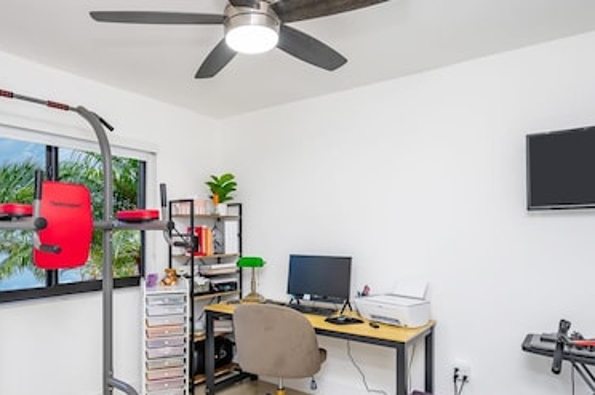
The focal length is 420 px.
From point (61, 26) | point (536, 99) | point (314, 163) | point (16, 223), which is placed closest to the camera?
point (16, 223)

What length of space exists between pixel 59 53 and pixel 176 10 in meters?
0.96

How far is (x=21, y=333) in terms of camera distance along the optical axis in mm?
2463

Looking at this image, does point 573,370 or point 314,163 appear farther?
point 314,163

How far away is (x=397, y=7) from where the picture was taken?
86.5 inches

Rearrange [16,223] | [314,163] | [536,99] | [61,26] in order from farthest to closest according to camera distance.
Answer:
[314,163] → [536,99] → [61,26] → [16,223]

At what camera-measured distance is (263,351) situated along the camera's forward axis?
2578 millimetres

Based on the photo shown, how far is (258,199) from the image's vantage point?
3.78 m

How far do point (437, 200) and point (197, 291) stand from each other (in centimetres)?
195

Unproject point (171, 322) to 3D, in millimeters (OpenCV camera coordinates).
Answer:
(-945, 935, 3013)

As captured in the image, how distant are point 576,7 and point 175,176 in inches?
112

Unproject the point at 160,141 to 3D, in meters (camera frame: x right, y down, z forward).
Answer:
(-1.15, -0.45, 3.48)

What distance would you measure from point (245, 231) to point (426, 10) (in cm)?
230

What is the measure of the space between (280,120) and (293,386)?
225 centimetres

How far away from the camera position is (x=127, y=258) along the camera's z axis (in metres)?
3.25

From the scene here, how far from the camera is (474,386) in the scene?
2688mm

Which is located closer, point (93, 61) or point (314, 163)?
point (93, 61)

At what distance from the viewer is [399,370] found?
237 cm

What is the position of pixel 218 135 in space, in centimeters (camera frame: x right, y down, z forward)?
(-78, -58, 408)

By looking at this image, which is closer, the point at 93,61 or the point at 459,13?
the point at 459,13

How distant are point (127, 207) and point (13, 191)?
813mm

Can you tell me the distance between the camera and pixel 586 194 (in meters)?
2.40

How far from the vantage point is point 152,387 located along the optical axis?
2.89 meters
